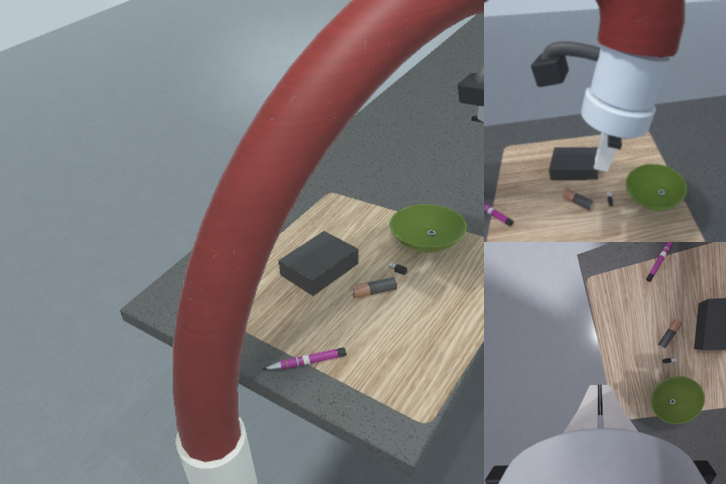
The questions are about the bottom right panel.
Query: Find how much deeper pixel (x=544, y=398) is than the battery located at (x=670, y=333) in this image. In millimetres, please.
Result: about 771 millimetres
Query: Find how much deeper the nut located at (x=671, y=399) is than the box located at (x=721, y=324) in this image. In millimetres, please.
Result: about 61 millimetres
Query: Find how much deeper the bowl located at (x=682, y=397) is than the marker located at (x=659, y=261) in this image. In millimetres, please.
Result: about 59 millimetres
